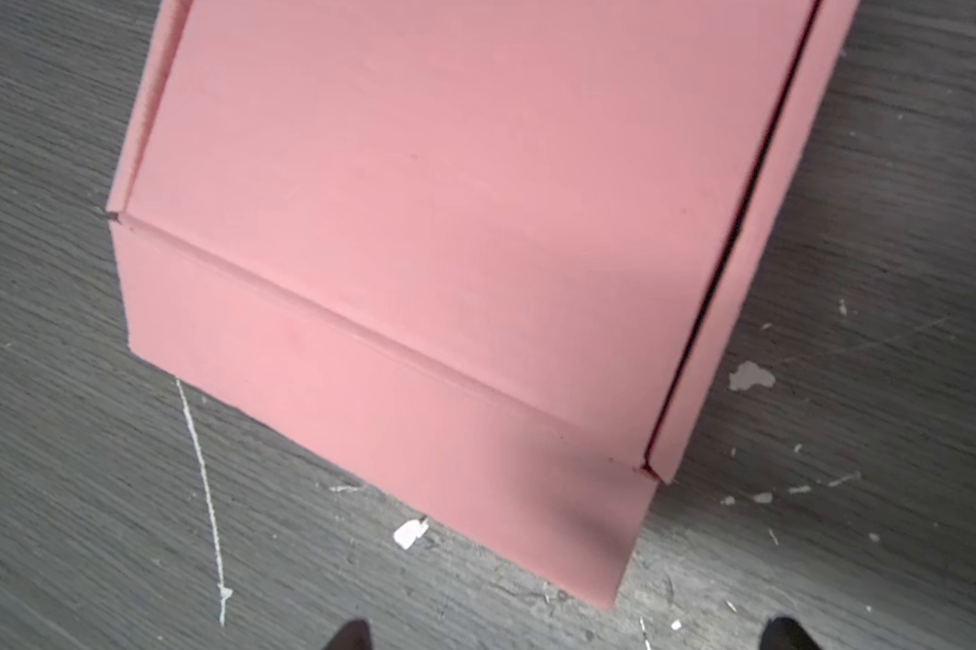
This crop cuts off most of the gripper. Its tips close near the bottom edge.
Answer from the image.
the paper box located at (485, 80) L/R of the gripper ... left
end effector to the paper box located at (485, 80) axial (meters) ... 0.07
wrist frame vert delta from the gripper axis to the paper box located at (485, 80) (meters; positive means up) ... 0.07
